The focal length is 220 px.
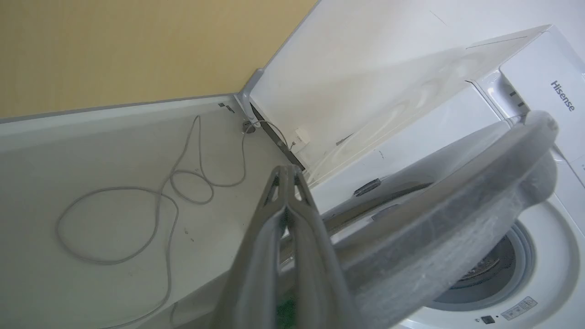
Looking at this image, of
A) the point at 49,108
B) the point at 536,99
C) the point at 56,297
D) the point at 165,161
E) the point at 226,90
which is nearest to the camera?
the point at 536,99

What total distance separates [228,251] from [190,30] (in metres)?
0.66

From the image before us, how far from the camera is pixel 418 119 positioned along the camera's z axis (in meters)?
0.43

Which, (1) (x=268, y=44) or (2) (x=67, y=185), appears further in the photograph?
(1) (x=268, y=44)

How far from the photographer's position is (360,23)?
884 mm

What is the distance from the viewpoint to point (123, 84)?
0.60 m

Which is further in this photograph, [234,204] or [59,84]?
[234,204]

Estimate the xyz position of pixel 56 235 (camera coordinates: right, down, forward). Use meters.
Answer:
(-0.522, 0.172, 0.474)

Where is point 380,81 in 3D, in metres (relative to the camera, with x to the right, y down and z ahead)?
(0.372, -0.319, 0.914)

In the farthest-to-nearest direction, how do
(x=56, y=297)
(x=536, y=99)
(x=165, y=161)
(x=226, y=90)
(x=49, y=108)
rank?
(x=226, y=90), (x=165, y=161), (x=49, y=108), (x=56, y=297), (x=536, y=99)

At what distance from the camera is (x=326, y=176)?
0.60m

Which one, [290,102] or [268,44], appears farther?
[290,102]

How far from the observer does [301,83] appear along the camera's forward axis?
3.534ft

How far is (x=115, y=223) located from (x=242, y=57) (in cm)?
66.5

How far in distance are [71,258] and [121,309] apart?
0.518ft

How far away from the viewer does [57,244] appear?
468mm

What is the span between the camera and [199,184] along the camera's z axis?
78.9 cm

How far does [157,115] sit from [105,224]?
442 mm

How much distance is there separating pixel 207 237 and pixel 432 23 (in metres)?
1.06

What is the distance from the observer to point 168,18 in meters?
0.52

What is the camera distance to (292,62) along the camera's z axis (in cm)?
106.5

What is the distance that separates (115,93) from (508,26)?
1.22 m

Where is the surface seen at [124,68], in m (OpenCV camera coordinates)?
(-0.425, -0.231, 0.559)
